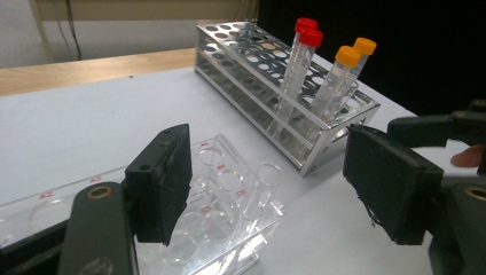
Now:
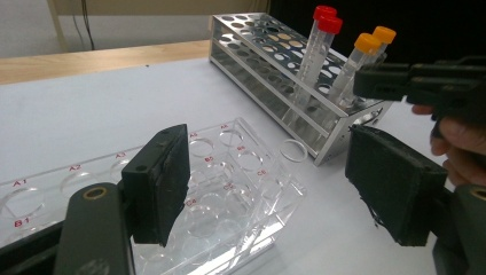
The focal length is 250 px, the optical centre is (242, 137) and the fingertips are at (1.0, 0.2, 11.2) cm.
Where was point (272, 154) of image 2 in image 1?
[252, 172]
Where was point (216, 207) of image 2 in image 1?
[193, 231]
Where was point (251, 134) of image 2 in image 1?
[232, 152]
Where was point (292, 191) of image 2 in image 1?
[272, 211]
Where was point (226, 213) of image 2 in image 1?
[207, 233]
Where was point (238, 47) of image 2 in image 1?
[223, 57]
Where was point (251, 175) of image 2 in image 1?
[231, 195]
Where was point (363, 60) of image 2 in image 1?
[345, 72]
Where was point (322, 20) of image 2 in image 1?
[303, 33]
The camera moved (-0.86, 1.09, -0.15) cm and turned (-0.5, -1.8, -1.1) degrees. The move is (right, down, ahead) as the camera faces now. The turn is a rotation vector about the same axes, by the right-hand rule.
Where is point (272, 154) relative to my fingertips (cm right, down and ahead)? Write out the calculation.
Same point in image 1: (252, 172)
Lens distortion: small
Without the rotation = (252, 172) rotated by (0.5, 1.8, 1.1) degrees = (259, 170)
Disparity in y = 170 - 154 = 16 px
Pixels from centre = 170 - 137 = 33 px
Depth = (focal length · move down - pixels from centre · move ahead) / disparity = (250 · 1.09 - 33 · (-0.15)) / 16 = (272.5 - (-4.95)) / 16 = 277.45 / 16 = 17.3 cm
Right of the camera = (x - centre x) · depth / focal length = (272 - 242) · 17.3 / 250 = 2.1 cm
Down from the camera = (y - centre y) · depth / focal length = (154 - 137) · 17.3 / 250 = 1.2 cm
Offset = (right, down, depth) - fingertips = (2.1, 1.2, 17.3) - (1.0, 0.2, 11.2) = (1.1, 1.0, 6.1) cm
Is that point where the fingertips would close? no
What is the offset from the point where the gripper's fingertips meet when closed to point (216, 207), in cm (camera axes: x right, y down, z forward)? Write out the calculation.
Same point in image 1: (193, 231)
Lens distortion: small
Without the rotation = (193, 231) rotated by (0.5, 1.8, 1.1) degrees = (199, 227)
Disparity in y = 227 - 207 = 20 px
Pixels from centre = 227 - 137 = 90 px
Depth = (focal length · move down - pixels from centre · move ahead) / disparity = (250 · 1.09 - 90 · (-0.15)) / 20 = (272.5 - (-13.5)) / 20 = 286 / 20 = 14.3 cm
Right of the camera = (x - centre x) · depth / focal length = (216 - 242) · 14.3 / 250 = -1.5 cm
Down from the camera = (y - centre y) · depth / focal length = (207 - 137) · 14.3 / 250 = 4.0 cm
Offset = (right, down, depth) - fingertips = (-1.5, 4.0, 14.3) - (1.0, 0.2, 11.2) = (-2.5, 3.8, 3.1) cm
Is that point where the fingertips would close? no
